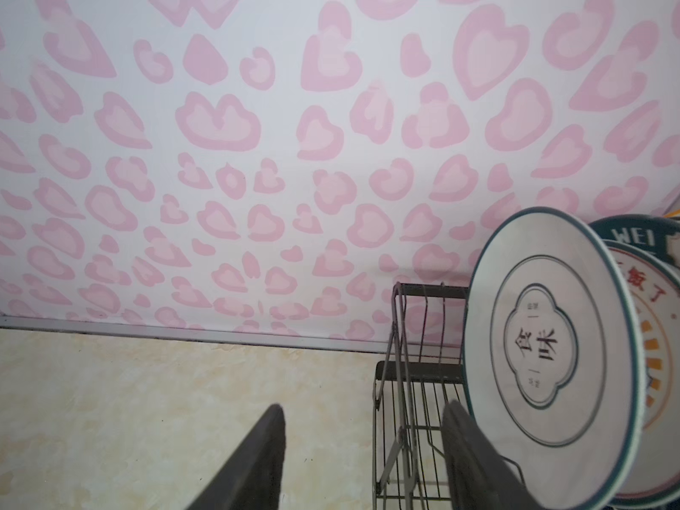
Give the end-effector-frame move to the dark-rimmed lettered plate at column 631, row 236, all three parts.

21.1 cm to the right; 0.2 cm up; 13.9 cm forward

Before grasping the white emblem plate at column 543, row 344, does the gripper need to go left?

no

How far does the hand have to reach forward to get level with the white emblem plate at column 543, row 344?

10.3 cm

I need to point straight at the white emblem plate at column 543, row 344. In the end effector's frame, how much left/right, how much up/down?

14.1 cm to the right; 6.6 cm down

